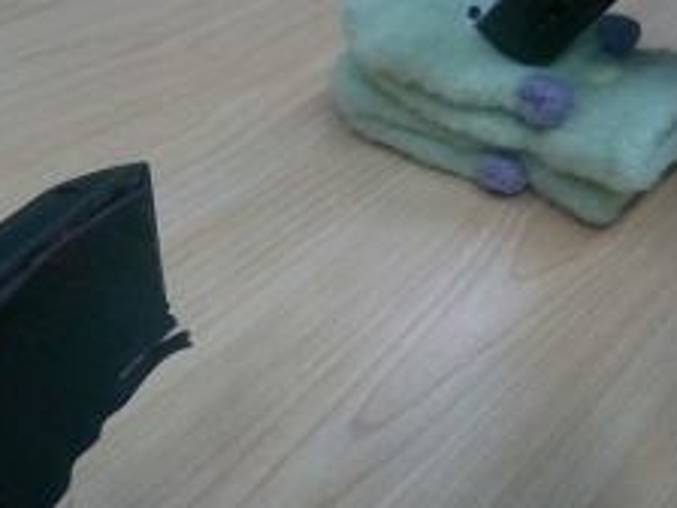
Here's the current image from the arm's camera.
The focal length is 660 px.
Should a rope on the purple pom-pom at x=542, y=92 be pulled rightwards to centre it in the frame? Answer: No
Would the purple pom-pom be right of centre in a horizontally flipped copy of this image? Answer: No
